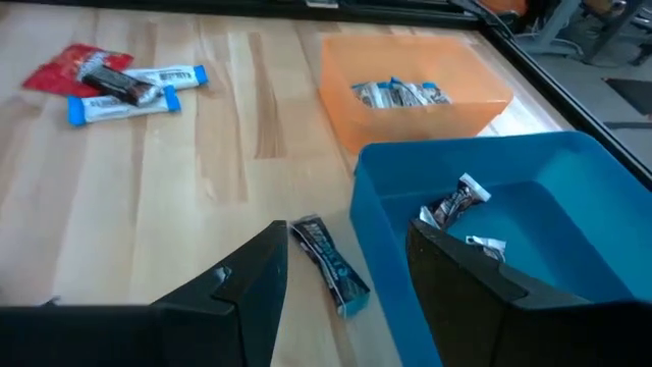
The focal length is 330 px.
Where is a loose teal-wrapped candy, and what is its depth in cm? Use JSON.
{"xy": [330, 264], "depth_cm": 24.1}
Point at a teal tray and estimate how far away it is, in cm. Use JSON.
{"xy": [500, 240], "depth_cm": 30.8}
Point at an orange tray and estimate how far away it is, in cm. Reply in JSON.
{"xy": [414, 97], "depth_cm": 38.9}
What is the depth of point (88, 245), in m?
0.24
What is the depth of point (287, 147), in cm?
33.4
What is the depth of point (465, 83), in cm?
40.5
